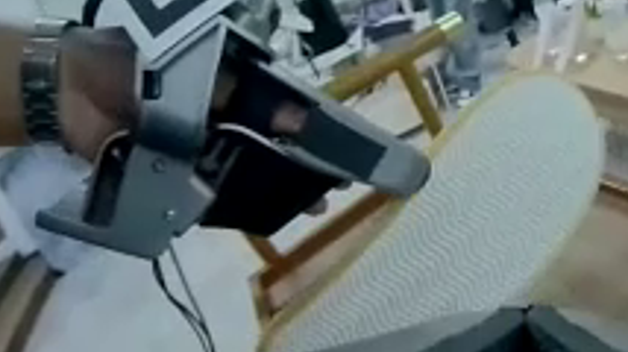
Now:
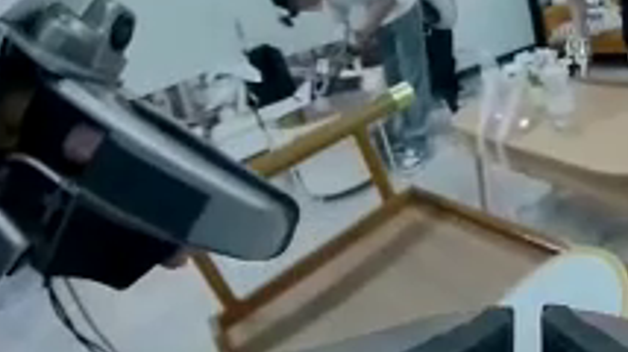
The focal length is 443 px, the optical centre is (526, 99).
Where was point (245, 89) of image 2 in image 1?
[298, 39]
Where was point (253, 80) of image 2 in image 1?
[306, 30]
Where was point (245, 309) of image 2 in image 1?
[289, 265]
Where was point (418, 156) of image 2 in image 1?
[472, 97]
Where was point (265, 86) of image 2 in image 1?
[318, 35]
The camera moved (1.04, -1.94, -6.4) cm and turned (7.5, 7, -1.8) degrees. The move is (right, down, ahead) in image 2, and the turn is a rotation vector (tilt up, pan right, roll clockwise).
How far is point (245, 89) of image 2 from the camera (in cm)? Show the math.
Same point in image 1: (298, 39)
Lens distortion: too large to triangulate
Depth ≈ 274.8 cm
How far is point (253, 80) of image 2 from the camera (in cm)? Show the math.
Same point in image 1: (306, 30)
Lens distortion: too large to triangulate
Depth ≈ 268.0 cm
